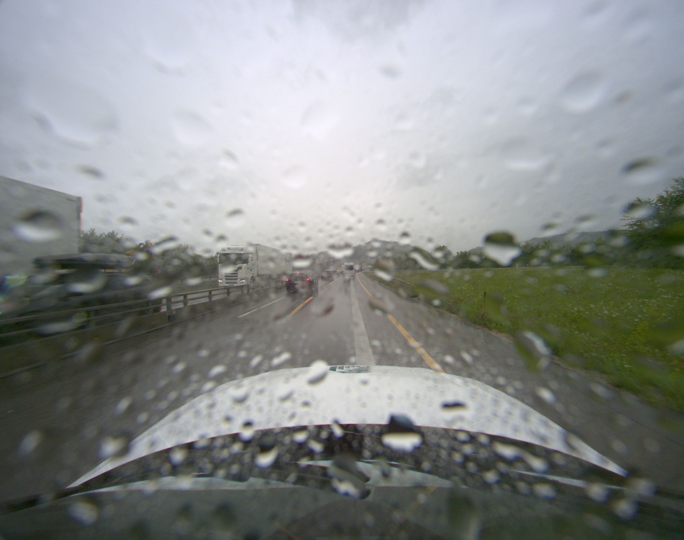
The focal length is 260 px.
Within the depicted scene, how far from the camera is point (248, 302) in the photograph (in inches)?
496

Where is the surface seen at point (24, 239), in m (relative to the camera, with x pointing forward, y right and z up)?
(7.00, -8.83, 0.79)

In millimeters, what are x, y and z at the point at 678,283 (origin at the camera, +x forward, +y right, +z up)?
(13019, 16853, -741)

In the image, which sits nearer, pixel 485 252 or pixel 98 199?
pixel 98 199

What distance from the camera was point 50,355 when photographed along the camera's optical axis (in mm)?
4431

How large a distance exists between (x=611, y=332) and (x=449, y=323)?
3983mm

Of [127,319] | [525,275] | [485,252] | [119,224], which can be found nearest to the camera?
[127,319]

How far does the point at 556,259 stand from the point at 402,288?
46.4 metres

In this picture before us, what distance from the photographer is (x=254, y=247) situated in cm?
2368

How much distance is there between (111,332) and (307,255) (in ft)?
37.2

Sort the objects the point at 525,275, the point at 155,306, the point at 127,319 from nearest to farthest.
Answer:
1. the point at 127,319
2. the point at 155,306
3. the point at 525,275

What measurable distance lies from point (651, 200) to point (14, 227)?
48.9 metres

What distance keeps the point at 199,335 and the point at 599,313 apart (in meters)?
12.0

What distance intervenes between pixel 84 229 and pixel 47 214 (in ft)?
3.54

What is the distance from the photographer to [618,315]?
758cm

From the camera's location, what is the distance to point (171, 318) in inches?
294

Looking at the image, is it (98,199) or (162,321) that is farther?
(98,199)

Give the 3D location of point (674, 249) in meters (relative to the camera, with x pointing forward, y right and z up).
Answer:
(25.15, 32.20, 1.83)

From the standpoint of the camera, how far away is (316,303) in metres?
16.5

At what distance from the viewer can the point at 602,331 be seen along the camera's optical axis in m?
6.50

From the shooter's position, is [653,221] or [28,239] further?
[653,221]

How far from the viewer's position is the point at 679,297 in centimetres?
960

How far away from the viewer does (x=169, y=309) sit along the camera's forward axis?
797cm
